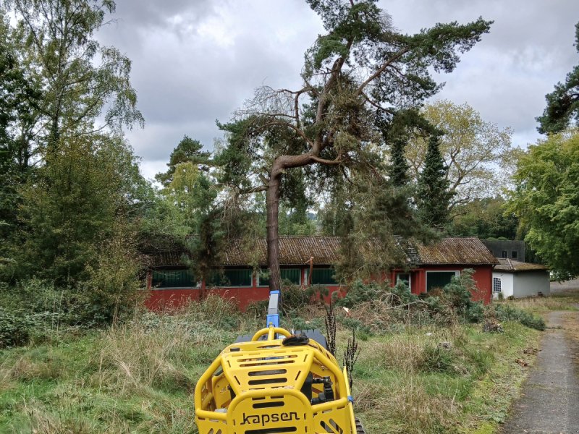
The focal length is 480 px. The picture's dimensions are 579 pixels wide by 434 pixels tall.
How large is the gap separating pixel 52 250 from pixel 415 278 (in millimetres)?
23163

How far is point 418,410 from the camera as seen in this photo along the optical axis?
6.04 m

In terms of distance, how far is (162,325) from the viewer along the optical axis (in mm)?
10273

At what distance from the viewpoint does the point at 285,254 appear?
2878 centimetres

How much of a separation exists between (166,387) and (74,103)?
2128 cm

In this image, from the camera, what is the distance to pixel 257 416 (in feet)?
11.0

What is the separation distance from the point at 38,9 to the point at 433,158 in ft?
93.9

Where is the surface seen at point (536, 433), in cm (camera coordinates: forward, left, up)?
(618, -316, -277)

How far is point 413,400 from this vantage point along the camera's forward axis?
6297 mm

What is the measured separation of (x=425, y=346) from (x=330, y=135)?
12.4 m

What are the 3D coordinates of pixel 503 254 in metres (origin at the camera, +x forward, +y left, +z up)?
(50.09, -22.15, -3.86)

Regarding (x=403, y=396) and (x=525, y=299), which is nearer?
(x=403, y=396)

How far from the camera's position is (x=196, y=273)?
22.3 meters

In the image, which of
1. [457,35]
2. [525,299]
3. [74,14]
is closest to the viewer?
[457,35]

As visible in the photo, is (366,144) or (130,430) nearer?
(130,430)

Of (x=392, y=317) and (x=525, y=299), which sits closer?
(x=392, y=317)

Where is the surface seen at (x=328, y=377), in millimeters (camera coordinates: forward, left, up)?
(4141, -331, -1372)

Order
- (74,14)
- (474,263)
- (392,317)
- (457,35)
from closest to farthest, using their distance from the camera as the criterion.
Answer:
(392,317), (457,35), (74,14), (474,263)

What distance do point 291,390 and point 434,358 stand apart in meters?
5.89

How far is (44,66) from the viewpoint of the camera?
22797mm

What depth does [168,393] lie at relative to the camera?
689 centimetres

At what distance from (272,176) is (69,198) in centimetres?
813

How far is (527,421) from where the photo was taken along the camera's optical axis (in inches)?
263
